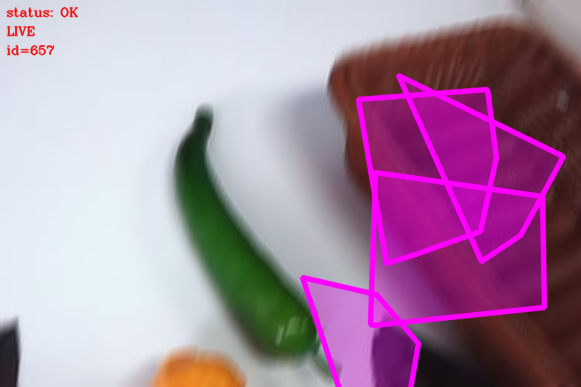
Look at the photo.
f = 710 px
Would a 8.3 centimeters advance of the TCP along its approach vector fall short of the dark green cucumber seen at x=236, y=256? Yes.
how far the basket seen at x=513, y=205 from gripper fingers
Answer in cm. 36.9
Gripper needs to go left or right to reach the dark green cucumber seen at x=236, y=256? right
